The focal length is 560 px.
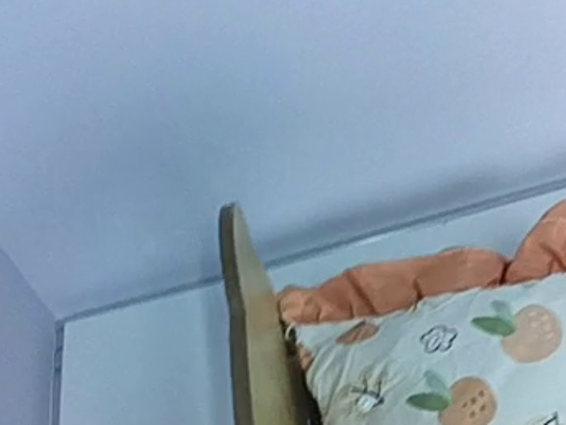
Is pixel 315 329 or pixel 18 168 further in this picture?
pixel 18 168

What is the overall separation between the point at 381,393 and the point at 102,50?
0.349 meters

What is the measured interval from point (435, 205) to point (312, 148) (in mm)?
187

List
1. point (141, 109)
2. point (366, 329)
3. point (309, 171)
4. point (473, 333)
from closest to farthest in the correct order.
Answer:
1. point (473, 333)
2. point (366, 329)
3. point (141, 109)
4. point (309, 171)

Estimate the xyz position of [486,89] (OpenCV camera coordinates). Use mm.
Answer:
(211, -131, 550)

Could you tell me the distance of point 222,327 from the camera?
60.1 cm

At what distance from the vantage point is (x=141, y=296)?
2.150 ft

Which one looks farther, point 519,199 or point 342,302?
point 519,199

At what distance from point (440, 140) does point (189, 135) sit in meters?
0.266

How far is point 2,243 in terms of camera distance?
22.03 inches

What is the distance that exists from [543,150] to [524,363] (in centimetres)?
40.0

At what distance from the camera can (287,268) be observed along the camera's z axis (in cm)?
64.3

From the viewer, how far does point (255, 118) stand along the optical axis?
20.70 inches

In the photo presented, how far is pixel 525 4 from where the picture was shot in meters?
0.488

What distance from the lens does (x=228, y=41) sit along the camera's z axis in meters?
0.466

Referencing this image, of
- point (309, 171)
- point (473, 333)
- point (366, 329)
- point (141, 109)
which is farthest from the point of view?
point (309, 171)

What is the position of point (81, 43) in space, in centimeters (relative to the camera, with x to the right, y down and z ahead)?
(-17.1, -14.2, 43.8)

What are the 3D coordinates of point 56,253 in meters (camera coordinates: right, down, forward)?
(-0.251, 0.043, 0.585)

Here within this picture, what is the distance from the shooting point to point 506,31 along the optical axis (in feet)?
1.662

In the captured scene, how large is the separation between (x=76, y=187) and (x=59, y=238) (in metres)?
0.073

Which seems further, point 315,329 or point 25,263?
point 25,263

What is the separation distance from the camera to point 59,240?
574mm

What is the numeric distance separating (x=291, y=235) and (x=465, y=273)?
0.832 ft
